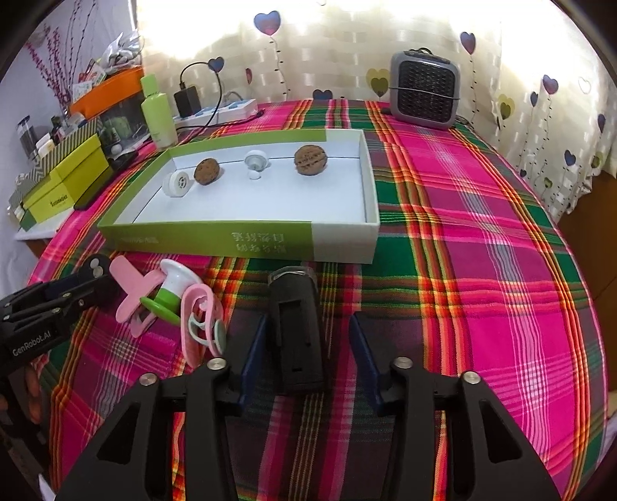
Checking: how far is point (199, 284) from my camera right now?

5.1 in

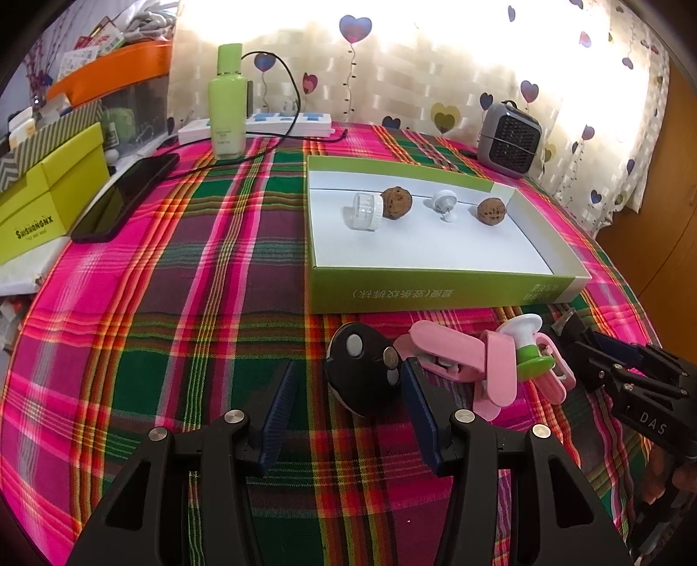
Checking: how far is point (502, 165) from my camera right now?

15.0 in

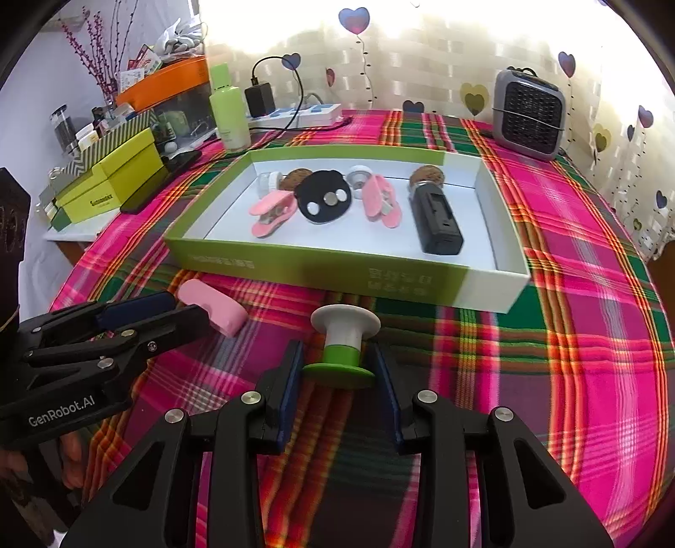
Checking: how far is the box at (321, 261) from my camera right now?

5.5 in

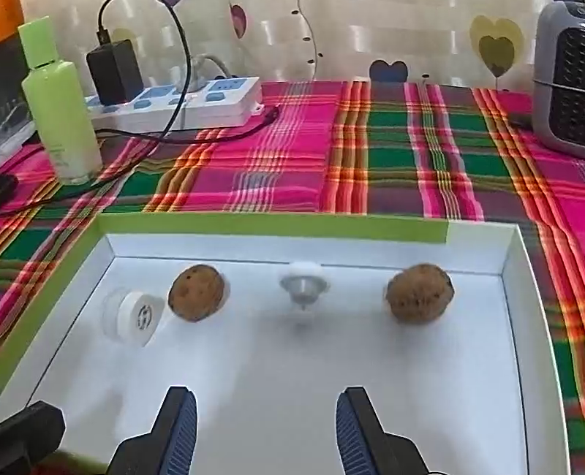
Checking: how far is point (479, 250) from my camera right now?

8.7 in

